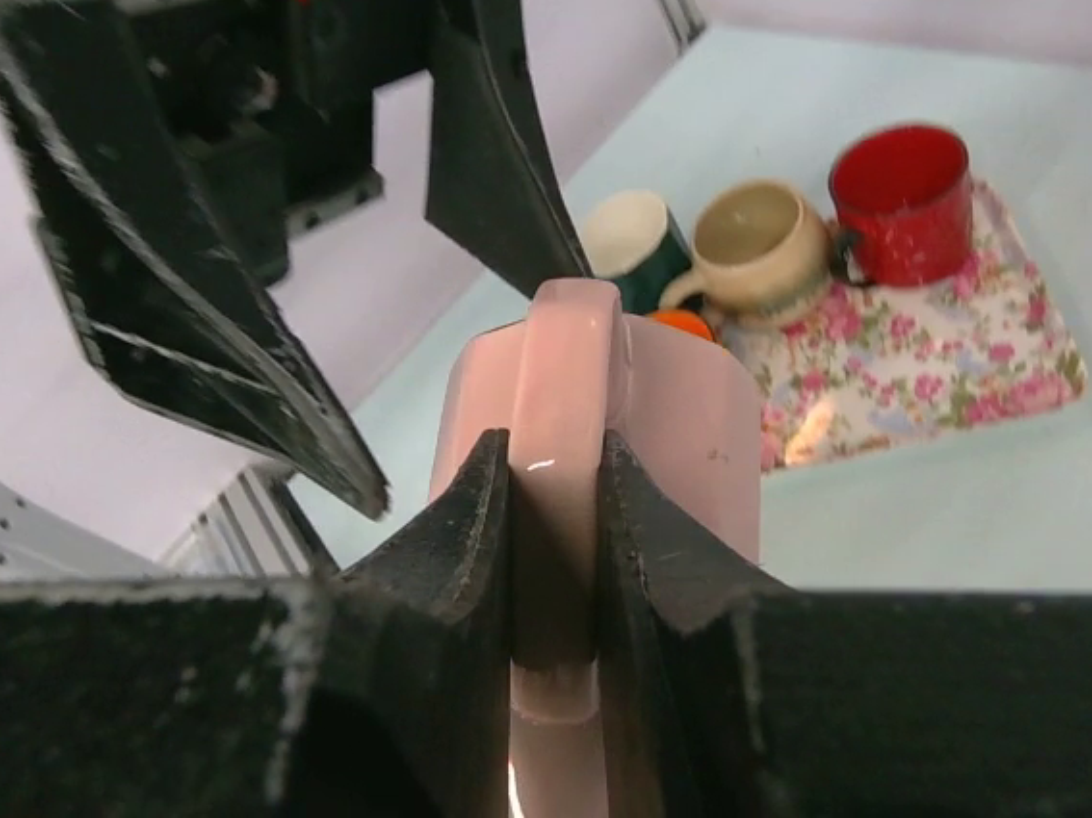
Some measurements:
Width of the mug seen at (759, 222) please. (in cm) 9.8
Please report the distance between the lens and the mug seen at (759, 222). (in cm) 56.6
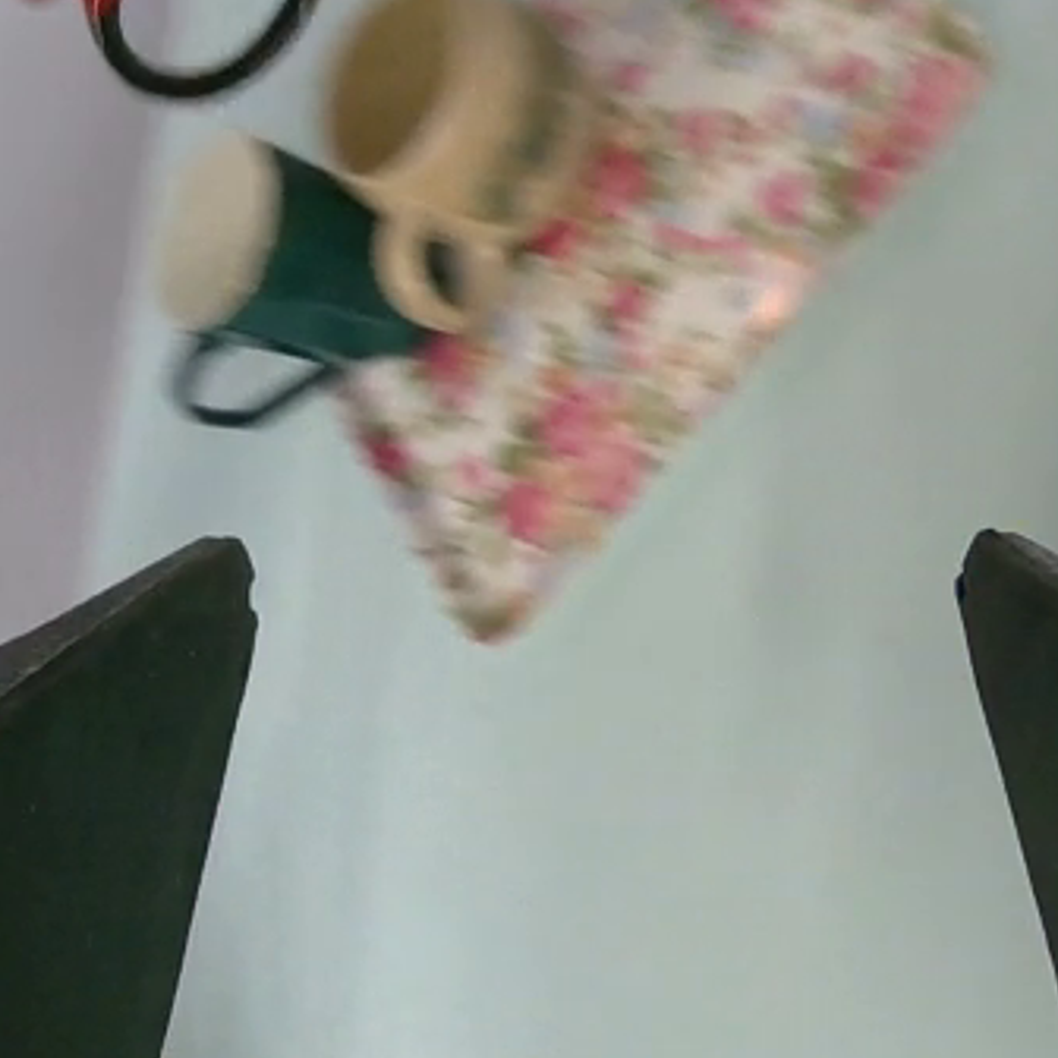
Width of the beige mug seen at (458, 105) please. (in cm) 9.7
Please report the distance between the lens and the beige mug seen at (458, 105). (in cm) 44.4
